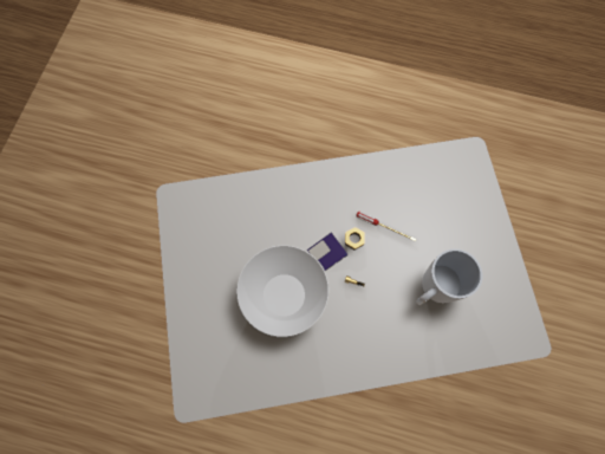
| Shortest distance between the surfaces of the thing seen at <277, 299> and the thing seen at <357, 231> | 7.6 centimeters |
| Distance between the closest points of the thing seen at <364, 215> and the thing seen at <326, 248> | 5.3 centimeters |
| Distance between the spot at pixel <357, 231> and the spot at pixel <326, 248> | 6.0 centimeters |
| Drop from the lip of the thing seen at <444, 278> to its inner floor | 7.7 centimeters |
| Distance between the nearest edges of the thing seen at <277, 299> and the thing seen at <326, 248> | 3.5 centimeters |
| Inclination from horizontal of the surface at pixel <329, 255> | 11 degrees |
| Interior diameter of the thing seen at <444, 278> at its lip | 7.0 centimeters |
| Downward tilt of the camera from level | 72 degrees |
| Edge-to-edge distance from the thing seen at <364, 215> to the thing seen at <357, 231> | 2.1 centimeters |
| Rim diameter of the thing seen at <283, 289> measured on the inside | 14.0 centimeters |
